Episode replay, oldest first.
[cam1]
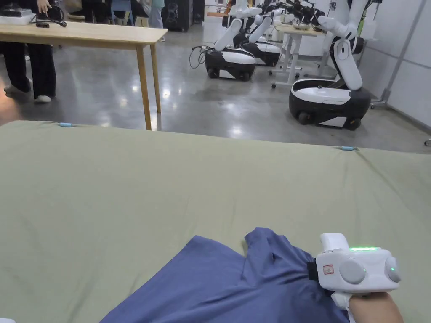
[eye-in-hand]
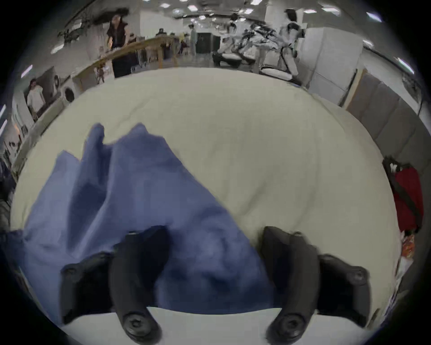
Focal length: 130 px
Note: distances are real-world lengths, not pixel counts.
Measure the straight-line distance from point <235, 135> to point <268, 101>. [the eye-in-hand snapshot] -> ~0.176 m
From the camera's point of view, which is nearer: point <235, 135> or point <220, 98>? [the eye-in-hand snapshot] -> I'd say point <235, 135>.
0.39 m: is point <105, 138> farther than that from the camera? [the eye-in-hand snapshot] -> No.
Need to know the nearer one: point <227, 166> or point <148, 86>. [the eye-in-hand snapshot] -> Point <227, 166> is closer.
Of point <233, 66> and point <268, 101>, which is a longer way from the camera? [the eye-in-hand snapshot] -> I think point <233, 66>.
